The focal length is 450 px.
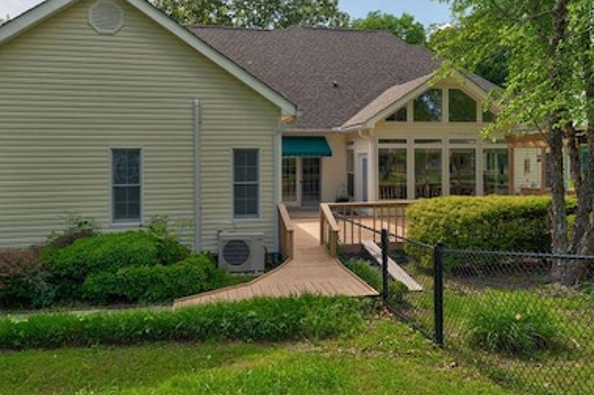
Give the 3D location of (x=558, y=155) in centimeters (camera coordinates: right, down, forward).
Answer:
(555, -94, 978)

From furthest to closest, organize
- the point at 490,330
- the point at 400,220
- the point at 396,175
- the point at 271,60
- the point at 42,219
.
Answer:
the point at 271,60, the point at 396,175, the point at 400,220, the point at 42,219, the point at 490,330

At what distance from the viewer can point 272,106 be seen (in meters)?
10.8

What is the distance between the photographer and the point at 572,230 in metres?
9.71

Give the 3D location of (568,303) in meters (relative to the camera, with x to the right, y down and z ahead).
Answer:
(4.38, 1.69, 7.68)

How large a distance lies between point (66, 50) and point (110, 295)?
5453 mm

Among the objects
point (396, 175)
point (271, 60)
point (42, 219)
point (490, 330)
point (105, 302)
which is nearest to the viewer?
point (490, 330)

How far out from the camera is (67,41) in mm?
9441

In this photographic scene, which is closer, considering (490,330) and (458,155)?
(490,330)

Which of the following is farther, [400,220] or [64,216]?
[400,220]

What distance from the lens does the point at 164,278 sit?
8187 millimetres

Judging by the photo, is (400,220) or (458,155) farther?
(458,155)

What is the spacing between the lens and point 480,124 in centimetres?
1574

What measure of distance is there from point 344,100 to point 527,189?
738cm

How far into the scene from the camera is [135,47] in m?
9.87

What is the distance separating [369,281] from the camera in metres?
8.39

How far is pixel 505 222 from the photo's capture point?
10273 mm

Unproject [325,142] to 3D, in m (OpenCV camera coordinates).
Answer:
(1.02, -2.03, 16.24)

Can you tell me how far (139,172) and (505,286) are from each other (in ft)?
26.8

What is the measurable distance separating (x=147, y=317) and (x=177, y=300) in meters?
1.37

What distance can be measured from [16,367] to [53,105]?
6.20m

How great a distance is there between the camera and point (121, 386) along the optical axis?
479cm

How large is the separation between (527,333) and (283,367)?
9.91ft
